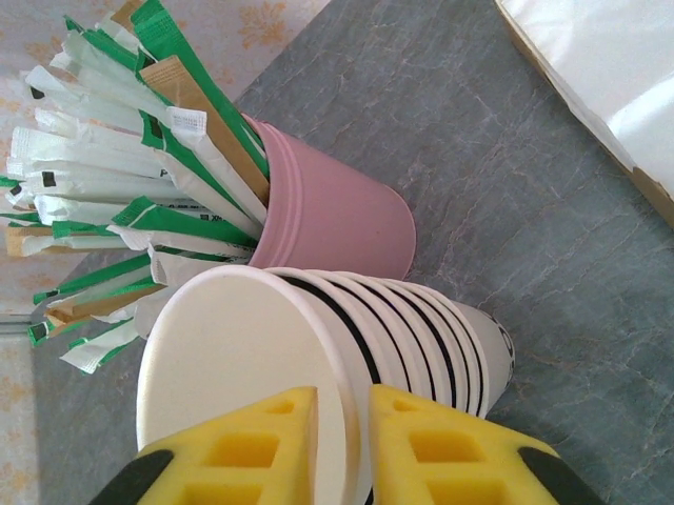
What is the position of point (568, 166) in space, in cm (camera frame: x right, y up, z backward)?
(14.7, 5.3, -26.5)

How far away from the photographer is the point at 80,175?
20.7 cm

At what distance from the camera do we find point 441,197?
1.027ft

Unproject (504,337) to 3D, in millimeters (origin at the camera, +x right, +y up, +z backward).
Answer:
(102, -55, -255)

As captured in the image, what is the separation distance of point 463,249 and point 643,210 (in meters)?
0.11

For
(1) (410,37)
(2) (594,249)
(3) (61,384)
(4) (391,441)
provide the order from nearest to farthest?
(4) (391,441), (2) (594,249), (1) (410,37), (3) (61,384)

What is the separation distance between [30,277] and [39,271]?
0.02 meters

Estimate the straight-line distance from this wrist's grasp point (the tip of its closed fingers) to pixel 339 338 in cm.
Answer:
1.6

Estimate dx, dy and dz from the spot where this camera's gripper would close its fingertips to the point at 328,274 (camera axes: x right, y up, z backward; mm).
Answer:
(-5, 27, -45)

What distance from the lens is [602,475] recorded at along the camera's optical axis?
234 millimetres

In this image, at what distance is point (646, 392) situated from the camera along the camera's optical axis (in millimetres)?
227

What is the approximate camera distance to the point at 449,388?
141 mm

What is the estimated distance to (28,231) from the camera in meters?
0.20

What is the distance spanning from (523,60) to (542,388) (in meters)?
0.22

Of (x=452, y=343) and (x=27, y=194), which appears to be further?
(x=27, y=194)

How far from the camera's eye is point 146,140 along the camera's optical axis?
139mm

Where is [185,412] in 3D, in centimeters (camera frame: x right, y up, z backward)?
(-5.4, -5.7, -14.3)

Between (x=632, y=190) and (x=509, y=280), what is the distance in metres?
0.09

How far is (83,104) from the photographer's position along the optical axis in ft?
0.63

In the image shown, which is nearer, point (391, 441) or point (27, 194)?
point (391, 441)

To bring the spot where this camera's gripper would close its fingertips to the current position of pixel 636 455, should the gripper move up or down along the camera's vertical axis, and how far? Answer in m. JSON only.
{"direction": "down", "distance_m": 0.079}

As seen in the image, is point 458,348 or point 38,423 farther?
point 38,423

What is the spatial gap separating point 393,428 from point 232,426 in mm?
28

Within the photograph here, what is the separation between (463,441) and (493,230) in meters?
0.24

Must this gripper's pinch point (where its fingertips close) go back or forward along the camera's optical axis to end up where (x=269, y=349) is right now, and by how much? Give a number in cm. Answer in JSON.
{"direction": "forward", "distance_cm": 5.4}

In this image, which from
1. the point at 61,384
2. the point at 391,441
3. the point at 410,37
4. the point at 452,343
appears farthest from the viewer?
the point at 61,384

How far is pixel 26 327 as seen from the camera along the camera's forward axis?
2.478ft
